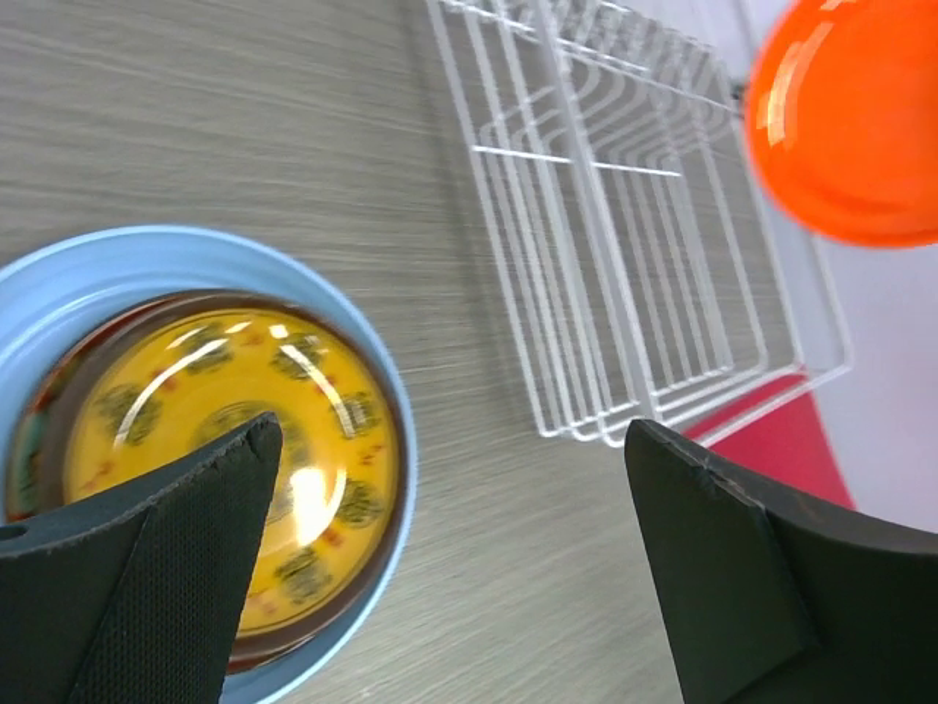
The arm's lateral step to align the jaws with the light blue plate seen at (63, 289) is 0.153m left.
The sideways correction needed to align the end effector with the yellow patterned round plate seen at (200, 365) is 0.111m left.
